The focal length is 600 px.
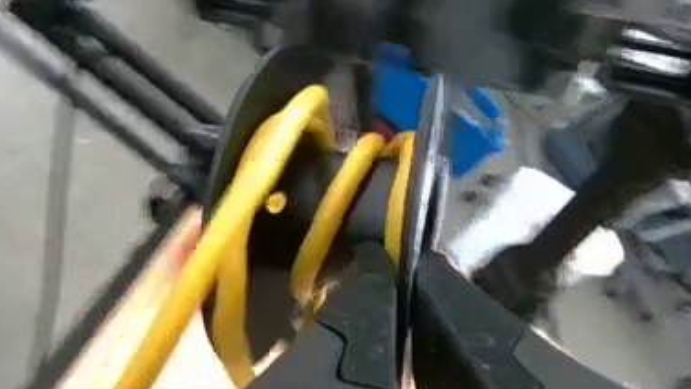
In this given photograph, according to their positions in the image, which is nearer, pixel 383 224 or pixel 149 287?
pixel 383 224

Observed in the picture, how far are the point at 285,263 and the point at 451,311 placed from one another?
5.1 centimetres

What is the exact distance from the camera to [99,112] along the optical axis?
1703 mm

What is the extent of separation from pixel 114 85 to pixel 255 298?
577 millimetres

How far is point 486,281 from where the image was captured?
70.8cm

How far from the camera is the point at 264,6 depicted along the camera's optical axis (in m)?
0.214

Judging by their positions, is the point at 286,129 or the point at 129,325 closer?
the point at 286,129

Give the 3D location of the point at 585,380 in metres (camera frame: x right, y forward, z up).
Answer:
(0.025, 0.063, -0.020)

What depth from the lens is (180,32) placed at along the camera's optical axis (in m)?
2.240

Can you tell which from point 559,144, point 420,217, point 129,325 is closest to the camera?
point 420,217

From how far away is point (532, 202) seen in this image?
181.6cm

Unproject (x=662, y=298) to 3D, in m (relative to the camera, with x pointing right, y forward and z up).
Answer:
(2.120, 3.976, -0.691)

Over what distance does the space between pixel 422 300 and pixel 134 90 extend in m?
0.611

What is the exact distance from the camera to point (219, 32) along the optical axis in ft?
7.948

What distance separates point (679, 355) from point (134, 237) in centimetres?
348.8

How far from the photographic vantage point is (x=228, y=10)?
8.53 inches

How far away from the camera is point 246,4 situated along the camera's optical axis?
215mm
